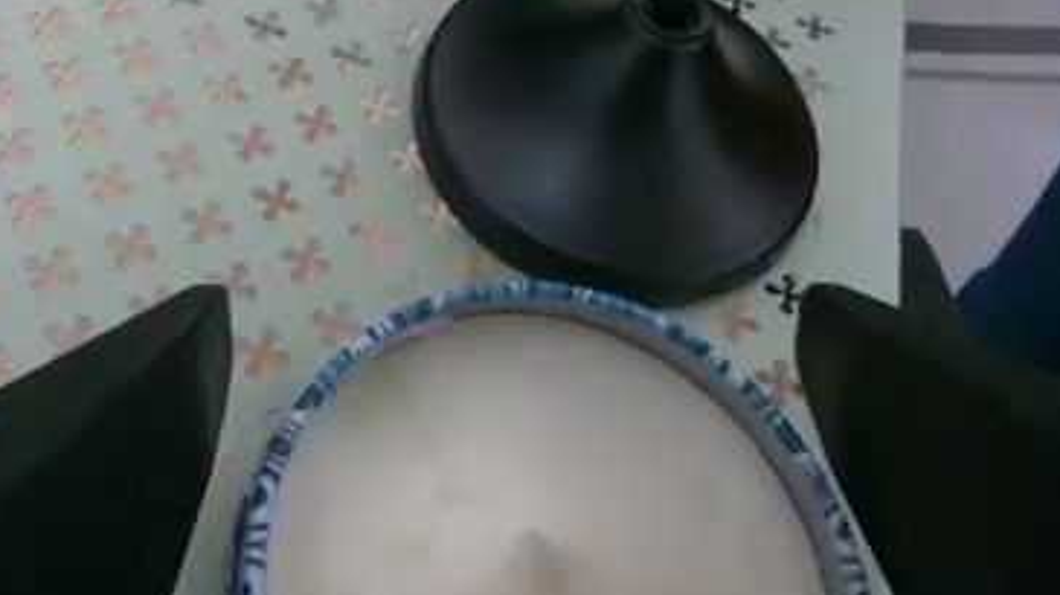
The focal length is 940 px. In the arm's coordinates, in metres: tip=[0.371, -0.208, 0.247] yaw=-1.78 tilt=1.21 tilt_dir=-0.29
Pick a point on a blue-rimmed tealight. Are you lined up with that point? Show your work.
Blue-rimmed tealight: at (538, 515)
Where the gripper would land, going straight down: (518, 345)
Offset right in the image ≈ 0.003 m
Offset up in the image ≈ -0.017 m
Image right, in the arm's axes = (cos(yaw), sin(yaw)) = (cos(-1.78), sin(-1.78)) = (-0.208, -0.978)
Image up, in the arm's axes = (-sin(yaw), cos(yaw)) = (0.978, -0.208)
Move = offset right × image right + offset up × image up = 0.003 × (-0.208, -0.978) + (-0.017) × (0.978, -0.208) = (-0.017, 0.001) m
New position = tip + move = (0.371, -0.208) + (-0.017, 0.001) = (0.354, -0.207) m
Distance to move = √((-0.017)² + 0.001²) = 0.017 m
Lined up (within 0.02 m)? 0.017 < 0.02, so yes
